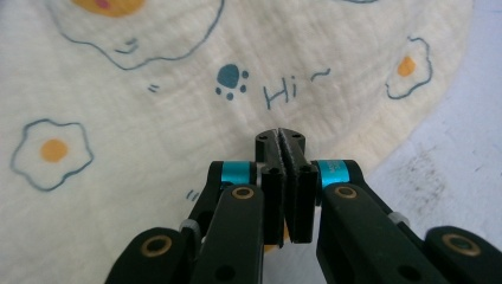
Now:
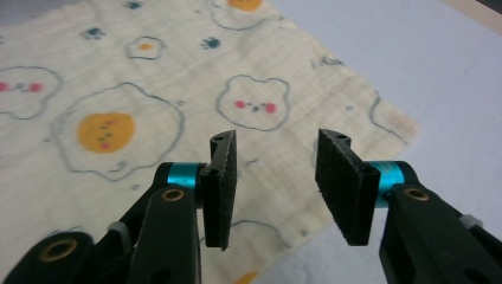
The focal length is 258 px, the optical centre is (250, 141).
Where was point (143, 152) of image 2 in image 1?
[264, 65]
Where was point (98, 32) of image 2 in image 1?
out of view
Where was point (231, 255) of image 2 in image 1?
hidden
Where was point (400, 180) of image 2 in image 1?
on the gripper
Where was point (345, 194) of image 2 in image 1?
on the gripper
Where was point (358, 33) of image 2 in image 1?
out of view
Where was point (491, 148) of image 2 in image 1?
out of view
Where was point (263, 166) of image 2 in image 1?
[409, 104]
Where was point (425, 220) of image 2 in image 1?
on the gripper
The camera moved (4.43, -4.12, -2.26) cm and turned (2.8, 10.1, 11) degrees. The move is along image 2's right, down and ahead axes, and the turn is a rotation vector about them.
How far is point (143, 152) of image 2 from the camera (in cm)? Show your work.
In image 1: (264, 65)
Lens distortion: small
Corrected for the turn = (264, 65) rotated by (-2.8, -10.1, -11) degrees = (205, 81)
Disparity in y = 81 - 152 = -71 px
Pixels from centre = 81 - 141 = -60 px
Depth = (focal length · move down - pixels from centre · move ahead) / disparity = (258 · (-4.12) - (-60) · (-2.26)) / (-71) = (-1062.96 - 135.6) / (-71) = -1198.56 / (-71) = 16.9 cm
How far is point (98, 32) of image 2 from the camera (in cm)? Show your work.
In image 1: out of view, so can't triangulate
Depth ≈ 21.8 cm
